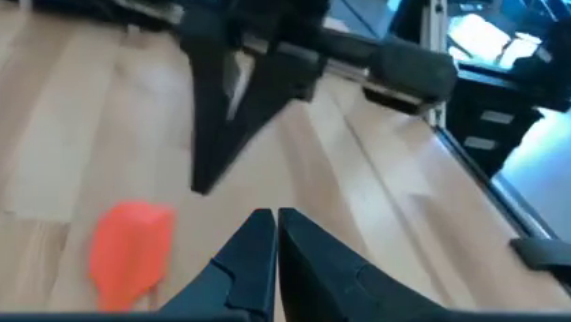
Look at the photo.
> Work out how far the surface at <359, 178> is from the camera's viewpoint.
~35.1 cm.
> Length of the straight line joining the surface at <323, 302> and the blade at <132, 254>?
~17.5 cm.
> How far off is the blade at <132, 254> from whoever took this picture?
~22.0 cm.
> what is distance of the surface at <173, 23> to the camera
~21.9 cm.
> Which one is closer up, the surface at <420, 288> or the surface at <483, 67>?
The surface at <420, 288>.
